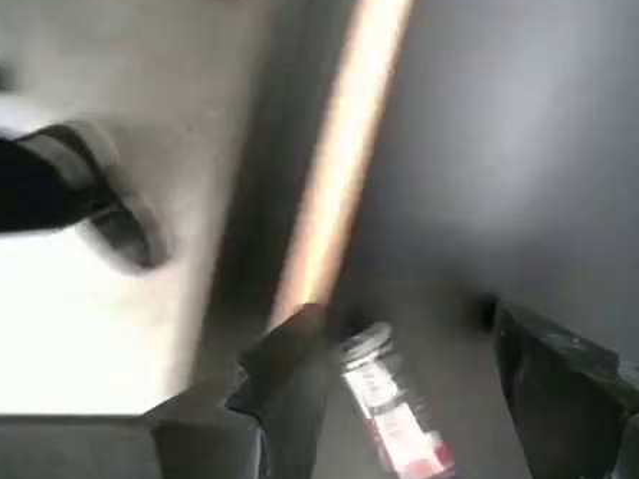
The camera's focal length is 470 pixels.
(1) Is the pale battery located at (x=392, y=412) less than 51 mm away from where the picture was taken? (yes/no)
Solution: no
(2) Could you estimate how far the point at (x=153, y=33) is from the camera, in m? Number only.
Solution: 0.677
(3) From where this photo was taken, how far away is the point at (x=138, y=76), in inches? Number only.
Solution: 27.0
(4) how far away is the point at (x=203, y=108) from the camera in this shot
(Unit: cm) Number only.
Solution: 69.6
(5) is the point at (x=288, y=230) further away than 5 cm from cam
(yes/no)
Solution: yes
